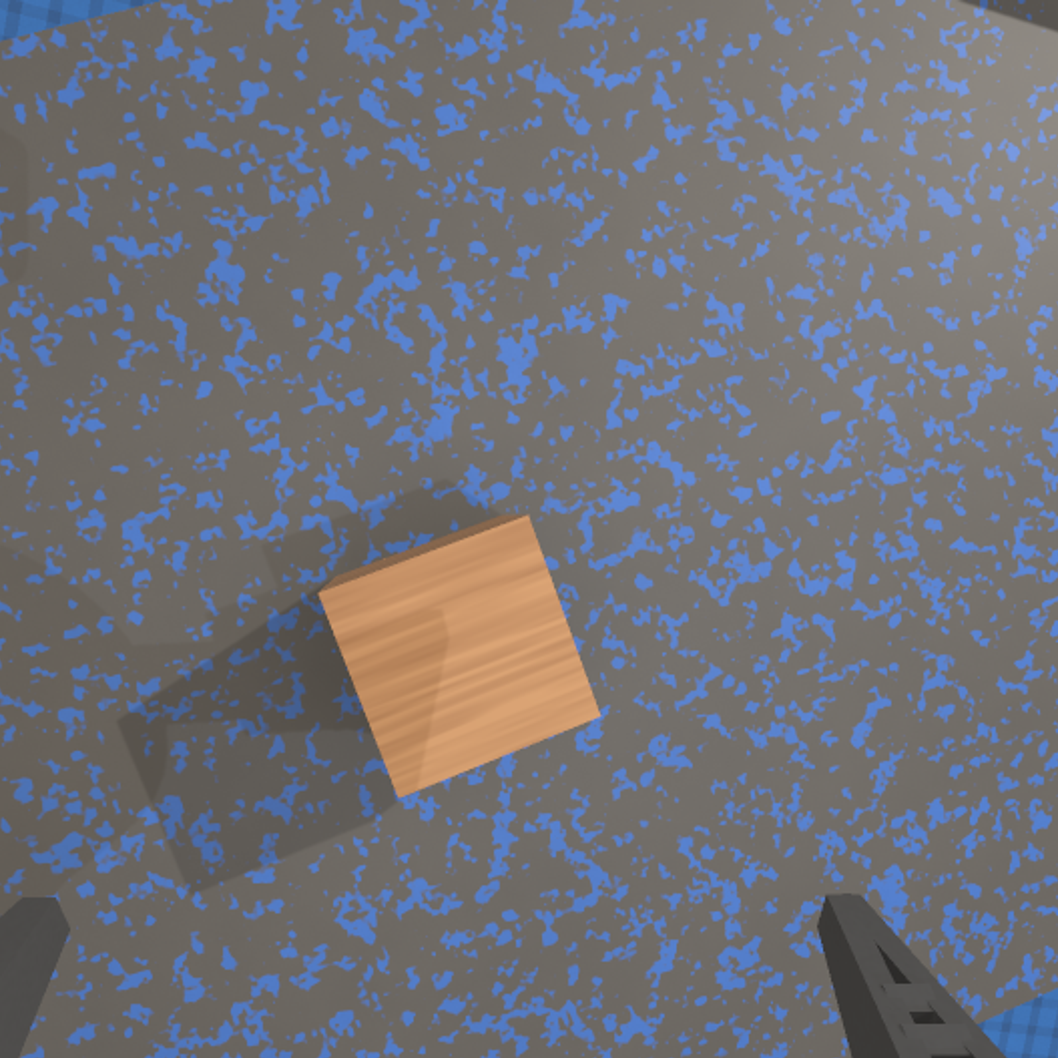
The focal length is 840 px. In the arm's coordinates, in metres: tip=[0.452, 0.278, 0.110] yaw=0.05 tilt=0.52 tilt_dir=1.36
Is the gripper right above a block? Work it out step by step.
Block: pixel (458, 651)
Where the gripper would land: (419, 702)
Offset right in the picture ≈ 0.011 m
Offset up in the picture ≈ 0.012 m
Picture right, in the arm's axes = (cos(yaw), sin(yaw)) = (cos(0.05), sin(0.05)) = (0.999, 0.050)
Picture up, in the arm's axes = (-sin(yaw), cos(yaw)) = (-0.050, 0.999)
Move = offset right · picture right + offset up · picture up = 0.011 · (0.999, 0.050) + 0.012 · (-0.050, 0.999) = (0.010, 0.013) m
Target = tip + move = (0.452, 0.278) + (0.010, 0.013) = (0.462, 0.291) m
Distance to move = √(0.010² + 0.013²) = 0.016 m
Lined up (within 0.02 m)? 0.016 < 0.02, so yes
